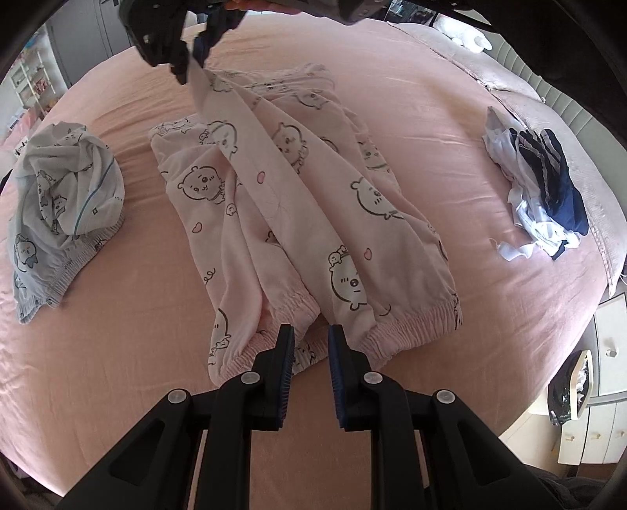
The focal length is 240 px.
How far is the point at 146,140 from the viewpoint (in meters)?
0.211

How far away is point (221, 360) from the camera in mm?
128

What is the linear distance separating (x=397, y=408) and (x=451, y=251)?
172mm

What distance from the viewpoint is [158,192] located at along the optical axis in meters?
0.183

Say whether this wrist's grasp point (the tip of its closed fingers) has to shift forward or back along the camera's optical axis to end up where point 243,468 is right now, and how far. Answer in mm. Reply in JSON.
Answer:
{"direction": "back", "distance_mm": 89}

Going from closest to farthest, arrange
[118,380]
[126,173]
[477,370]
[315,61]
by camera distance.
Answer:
[118,380], [477,370], [126,173], [315,61]

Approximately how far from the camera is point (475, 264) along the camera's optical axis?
188 millimetres

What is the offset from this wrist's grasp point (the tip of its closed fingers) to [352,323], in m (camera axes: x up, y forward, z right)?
(0.003, 0.002, 0.024)

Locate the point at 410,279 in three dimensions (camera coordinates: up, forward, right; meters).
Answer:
(-0.007, 0.142, 0.062)

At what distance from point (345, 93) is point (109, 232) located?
33.1 cm

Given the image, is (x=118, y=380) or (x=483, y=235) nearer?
(x=118, y=380)

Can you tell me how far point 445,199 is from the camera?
0.213 m

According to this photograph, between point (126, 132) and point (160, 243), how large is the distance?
21.7 centimetres

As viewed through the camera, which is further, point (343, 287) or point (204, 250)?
point (204, 250)

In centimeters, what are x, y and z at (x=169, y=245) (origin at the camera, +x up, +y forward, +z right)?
(1.7, 16.7, -11.0)

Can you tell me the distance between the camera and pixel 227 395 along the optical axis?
0.218 feet

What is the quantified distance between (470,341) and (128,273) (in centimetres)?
28.5

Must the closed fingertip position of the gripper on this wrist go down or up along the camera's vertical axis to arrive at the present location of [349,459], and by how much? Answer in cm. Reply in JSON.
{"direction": "down", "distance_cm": 9.4}

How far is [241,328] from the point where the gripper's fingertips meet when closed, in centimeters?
3.9

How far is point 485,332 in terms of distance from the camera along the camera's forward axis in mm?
165

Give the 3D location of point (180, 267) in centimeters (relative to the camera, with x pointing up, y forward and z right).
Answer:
(0.0, 16.2, -9.7)

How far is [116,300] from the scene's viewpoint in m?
0.146

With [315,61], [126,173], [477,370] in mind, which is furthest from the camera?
[315,61]

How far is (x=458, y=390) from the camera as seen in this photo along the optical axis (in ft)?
0.477

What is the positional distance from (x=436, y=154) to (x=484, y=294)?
6.73 inches

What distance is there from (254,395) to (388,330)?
0.315ft
